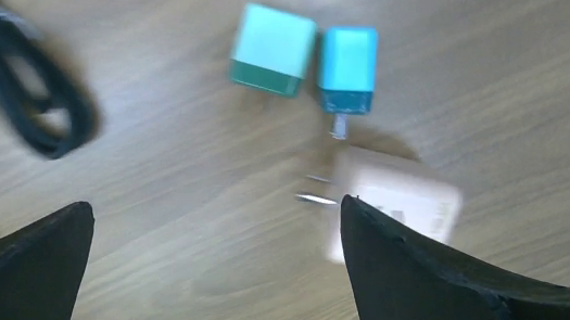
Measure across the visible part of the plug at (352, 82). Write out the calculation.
True size: about 2.8 cm
Edge pixels: (318, 80), (374, 84)
Size in pixels = sqrt((374 - 318)^2 + (84 - 80)^2) = 56 px
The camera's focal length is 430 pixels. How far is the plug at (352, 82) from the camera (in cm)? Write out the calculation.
Distance = focal length * true size / size in pixels = 430 * 2.8 / 56 = 21.5 cm
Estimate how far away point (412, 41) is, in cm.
24.9
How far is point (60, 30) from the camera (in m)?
0.256
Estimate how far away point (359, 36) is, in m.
0.213
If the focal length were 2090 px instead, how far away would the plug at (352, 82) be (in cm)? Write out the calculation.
Distance = focal length * true size / size in pixels = 2090 * 2.8 / 56 = 104.5 cm
